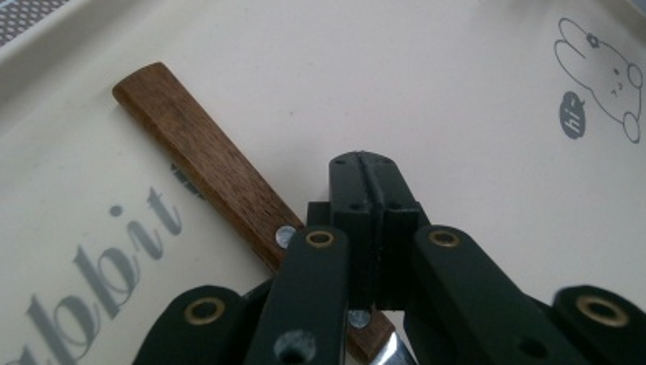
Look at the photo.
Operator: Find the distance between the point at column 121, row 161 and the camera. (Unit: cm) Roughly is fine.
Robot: It's 10 centimeters away.
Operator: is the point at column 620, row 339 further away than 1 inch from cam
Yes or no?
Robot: Yes.
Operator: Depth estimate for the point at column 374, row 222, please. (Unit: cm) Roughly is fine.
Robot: Somewhere near 8 centimeters.
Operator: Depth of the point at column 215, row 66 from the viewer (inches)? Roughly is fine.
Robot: That's 5 inches.
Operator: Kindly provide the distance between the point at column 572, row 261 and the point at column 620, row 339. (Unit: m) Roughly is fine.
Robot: Approximately 0.12 meters.
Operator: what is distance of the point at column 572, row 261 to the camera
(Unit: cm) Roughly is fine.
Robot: Looks like 15 centimeters.
